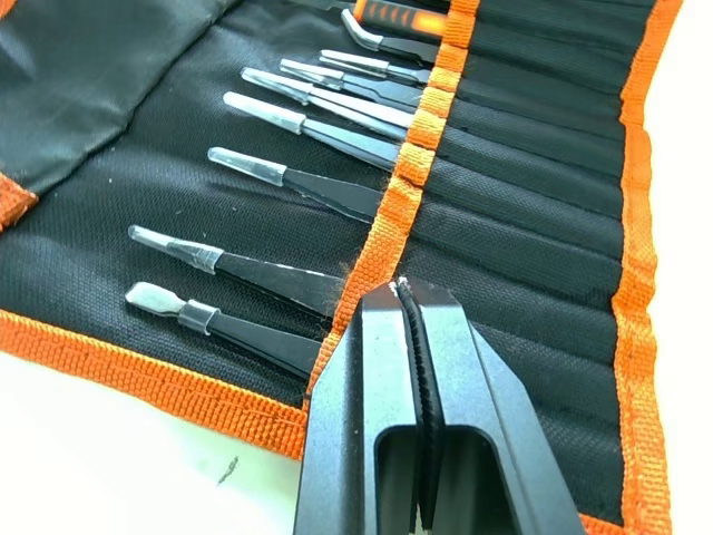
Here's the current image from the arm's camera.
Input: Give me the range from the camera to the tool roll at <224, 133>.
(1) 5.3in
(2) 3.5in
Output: 1
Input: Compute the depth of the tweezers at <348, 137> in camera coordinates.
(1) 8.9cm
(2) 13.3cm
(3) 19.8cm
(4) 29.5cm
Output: 2
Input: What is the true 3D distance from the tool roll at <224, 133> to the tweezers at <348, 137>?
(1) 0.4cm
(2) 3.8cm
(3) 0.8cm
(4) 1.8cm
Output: 2
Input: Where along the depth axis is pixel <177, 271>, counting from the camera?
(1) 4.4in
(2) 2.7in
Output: 1
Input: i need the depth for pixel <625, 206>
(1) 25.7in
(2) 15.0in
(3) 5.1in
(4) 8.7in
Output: 3
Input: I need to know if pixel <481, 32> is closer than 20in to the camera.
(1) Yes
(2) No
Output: 1
